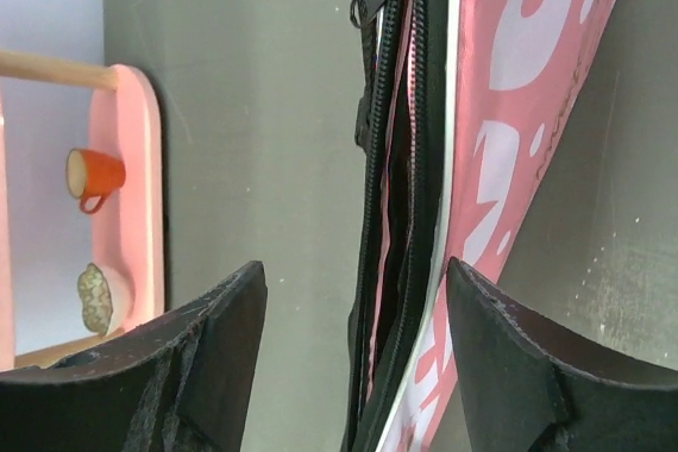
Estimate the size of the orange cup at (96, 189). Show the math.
Actual span ≈ 8.1 cm
Edge pixels: (96, 151), (96, 212)
Span in the image = 212 - 151 = 61 px
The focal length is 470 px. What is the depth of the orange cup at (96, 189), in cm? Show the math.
Depth = focal length * actual span / span in the image = 470 * 8.1 / 61 = 62.4 cm
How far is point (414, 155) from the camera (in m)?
0.135
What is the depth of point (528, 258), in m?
0.330
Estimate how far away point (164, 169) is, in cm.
61.6
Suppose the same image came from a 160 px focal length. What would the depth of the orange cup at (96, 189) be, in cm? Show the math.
Depth = focal length * actual span / span in the image = 160 * 8.1 / 61 = 21.2 cm
